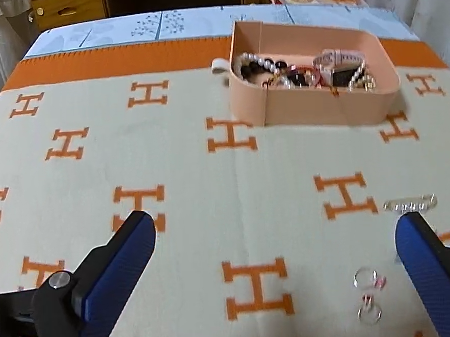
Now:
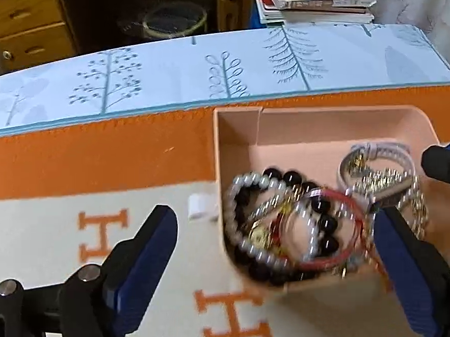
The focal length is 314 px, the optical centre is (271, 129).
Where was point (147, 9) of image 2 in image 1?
hidden
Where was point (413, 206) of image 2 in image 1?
[363, 80]
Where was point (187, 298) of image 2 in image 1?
[200, 121]
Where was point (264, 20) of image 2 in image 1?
hidden
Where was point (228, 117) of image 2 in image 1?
[241, 26]
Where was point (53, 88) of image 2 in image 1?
[118, 28]
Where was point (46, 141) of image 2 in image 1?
[112, 52]
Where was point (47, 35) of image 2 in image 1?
hidden
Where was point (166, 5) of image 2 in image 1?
hidden
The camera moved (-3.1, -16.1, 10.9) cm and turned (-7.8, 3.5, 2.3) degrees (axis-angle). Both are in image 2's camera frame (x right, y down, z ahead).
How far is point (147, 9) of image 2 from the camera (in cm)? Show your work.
Match in image 1: hidden, so can't triangulate
Estimated depth: about 108.9 cm
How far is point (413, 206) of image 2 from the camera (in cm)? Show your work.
Match in image 1: (363, 80)
Lens distortion: too large to triangulate
Estimated depth: about 22.3 cm
